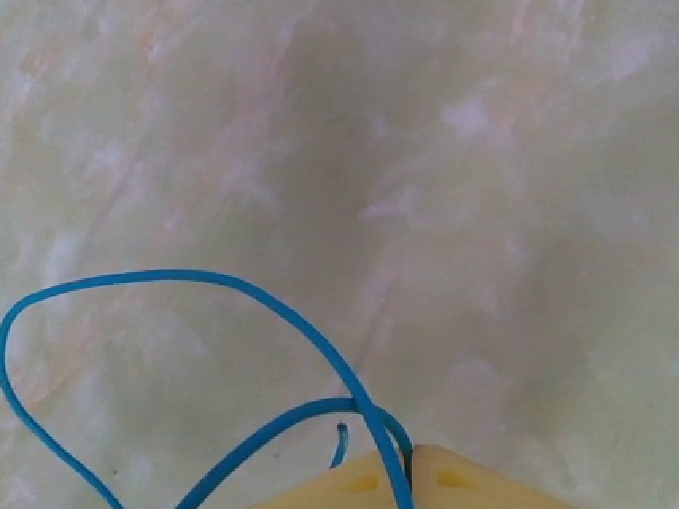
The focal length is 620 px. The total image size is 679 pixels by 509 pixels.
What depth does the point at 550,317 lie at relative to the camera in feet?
0.45

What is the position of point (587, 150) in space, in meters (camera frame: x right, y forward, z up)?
(0.058, 0.140, 0.024)

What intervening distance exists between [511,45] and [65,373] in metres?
0.14

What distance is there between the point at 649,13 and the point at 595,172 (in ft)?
0.13

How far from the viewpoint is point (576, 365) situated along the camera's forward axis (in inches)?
5.31

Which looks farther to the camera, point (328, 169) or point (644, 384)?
point (328, 169)

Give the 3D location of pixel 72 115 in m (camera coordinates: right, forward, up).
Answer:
(-0.077, 0.184, 0.040)

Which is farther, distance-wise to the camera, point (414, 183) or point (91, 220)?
point (91, 220)

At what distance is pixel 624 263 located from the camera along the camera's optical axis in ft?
0.44

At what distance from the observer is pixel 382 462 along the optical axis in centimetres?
8.5

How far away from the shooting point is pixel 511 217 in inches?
5.63

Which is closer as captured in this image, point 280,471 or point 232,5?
point 280,471

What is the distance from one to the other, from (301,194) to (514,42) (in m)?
0.07

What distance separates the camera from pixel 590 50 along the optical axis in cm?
14.2

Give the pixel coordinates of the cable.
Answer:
[155, 274]

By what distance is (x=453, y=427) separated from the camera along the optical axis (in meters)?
0.14

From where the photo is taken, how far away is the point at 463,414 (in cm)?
14.1
